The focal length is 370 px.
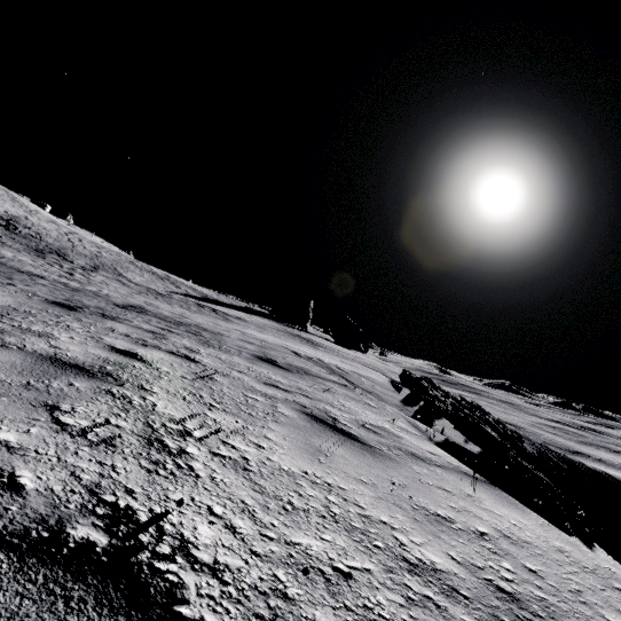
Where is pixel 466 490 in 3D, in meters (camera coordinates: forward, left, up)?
(3.37, -1.41, -1.64)

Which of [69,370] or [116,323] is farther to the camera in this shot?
[116,323]

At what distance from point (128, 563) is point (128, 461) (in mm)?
652

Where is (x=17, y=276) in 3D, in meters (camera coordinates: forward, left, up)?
(10.89, 8.91, 1.01)

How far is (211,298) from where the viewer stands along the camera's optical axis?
50054mm

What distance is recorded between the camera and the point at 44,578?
91cm

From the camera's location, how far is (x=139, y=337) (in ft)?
18.0

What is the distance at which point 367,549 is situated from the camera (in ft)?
5.75

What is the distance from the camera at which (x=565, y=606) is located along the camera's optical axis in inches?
76.9

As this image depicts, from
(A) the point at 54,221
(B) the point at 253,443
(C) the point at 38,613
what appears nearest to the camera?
(C) the point at 38,613

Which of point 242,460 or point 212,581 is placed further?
point 242,460

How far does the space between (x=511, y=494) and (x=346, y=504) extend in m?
7.84

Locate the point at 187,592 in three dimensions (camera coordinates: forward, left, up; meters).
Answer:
(1.05, 0.36, -0.82)

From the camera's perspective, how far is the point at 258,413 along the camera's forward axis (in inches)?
137

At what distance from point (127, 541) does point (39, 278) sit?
594 inches

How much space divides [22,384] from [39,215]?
67306mm

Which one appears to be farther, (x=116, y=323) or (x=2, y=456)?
(x=116, y=323)

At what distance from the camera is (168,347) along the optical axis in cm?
534

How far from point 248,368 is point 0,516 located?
5.03 meters

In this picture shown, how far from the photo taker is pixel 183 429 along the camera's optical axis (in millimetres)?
2329

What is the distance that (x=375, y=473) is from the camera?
9.69ft

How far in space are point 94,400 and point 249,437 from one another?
1.08 m

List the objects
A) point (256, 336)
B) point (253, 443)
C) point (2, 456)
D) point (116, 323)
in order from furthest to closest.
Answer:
point (256, 336), point (116, 323), point (253, 443), point (2, 456)
